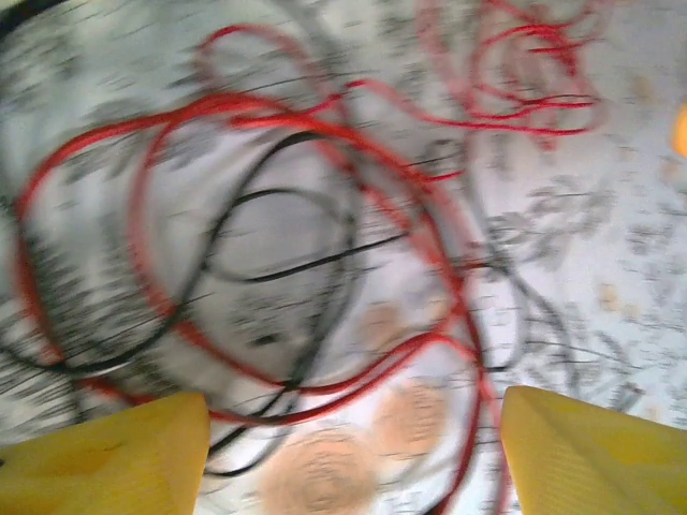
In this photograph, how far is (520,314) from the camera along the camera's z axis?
180mm

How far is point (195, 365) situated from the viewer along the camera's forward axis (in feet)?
0.418

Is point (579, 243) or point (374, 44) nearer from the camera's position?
point (374, 44)

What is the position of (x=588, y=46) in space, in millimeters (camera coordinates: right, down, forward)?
(122, -107, 210)

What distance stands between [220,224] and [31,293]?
0.177 ft

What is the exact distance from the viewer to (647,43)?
229mm

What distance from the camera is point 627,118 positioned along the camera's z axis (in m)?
0.218

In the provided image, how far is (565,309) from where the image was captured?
19.1cm

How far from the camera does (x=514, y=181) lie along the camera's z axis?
18.4 centimetres

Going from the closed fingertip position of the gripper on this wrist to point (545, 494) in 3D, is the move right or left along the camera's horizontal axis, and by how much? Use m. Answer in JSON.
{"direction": "right", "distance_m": 0.034}

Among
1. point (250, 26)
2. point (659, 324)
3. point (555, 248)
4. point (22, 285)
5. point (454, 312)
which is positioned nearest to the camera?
point (22, 285)

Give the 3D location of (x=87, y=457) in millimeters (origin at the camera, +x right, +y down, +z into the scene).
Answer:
(-46, 36, 74)

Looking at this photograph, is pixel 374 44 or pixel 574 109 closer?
pixel 374 44

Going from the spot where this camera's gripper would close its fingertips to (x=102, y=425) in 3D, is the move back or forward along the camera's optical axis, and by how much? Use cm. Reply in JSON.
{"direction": "back", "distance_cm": 1.8}

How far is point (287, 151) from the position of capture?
0.143 metres

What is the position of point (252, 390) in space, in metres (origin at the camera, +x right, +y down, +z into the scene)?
(-0.030, 0.042, 0.134)

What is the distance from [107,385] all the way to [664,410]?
0.842 ft

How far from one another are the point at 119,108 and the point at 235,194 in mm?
41

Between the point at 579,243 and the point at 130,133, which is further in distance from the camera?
the point at 579,243

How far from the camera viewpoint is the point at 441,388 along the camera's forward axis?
6.38 inches

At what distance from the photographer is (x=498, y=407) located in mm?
173

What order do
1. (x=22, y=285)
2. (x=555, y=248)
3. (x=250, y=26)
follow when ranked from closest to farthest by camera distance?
(x=22, y=285) → (x=250, y=26) → (x=555, y=248)

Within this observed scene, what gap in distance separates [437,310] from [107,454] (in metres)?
0.121

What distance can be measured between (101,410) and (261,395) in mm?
45

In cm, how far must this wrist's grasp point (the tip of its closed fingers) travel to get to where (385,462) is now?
7.1

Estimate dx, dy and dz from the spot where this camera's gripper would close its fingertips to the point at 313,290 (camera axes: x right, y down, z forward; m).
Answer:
(-0.013, -0.023, 0.050)

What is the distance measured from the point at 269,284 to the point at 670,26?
0.895 ft
